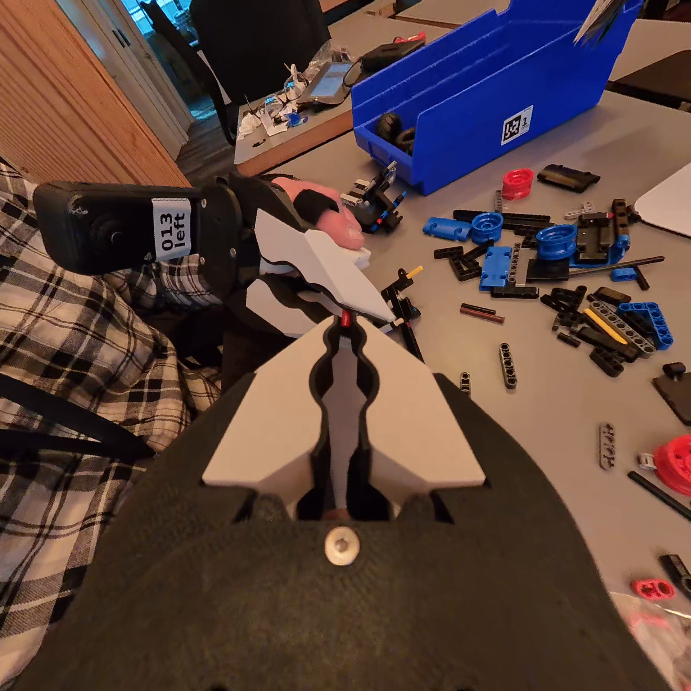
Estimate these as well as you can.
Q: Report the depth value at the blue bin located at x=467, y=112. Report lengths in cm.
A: 34
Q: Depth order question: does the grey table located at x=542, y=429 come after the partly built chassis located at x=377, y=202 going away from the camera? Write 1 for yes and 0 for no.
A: 0
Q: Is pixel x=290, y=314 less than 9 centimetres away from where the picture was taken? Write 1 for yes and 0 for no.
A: 0
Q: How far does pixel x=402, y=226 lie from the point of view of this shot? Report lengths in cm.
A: 39
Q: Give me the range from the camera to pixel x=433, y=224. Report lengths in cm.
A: 35
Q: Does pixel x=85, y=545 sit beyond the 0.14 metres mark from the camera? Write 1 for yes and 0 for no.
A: 1
